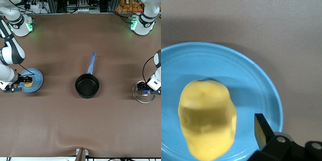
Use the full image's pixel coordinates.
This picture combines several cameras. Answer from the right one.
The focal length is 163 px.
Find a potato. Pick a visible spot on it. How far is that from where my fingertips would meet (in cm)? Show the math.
Where the fingertips would meet: pixel (207, 119), depth ≈ 16.4 cm
Potato: pixel (207, 123), depth ≈ 16.9 cm
Ahead = object depth - fingertip depth = 16.9 - 16.4 = 0.5 cm
Right of the fingertips ≈ 0.0 cm
Down from the fingertips ≈ 0.5 cm
Distance = √(ahead² + right² + down²) = √(0.5² + 0.0² + 0.5²) = 0.7 cm
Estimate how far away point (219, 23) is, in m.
0.192
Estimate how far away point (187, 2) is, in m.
0.189
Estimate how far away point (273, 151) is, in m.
0.096
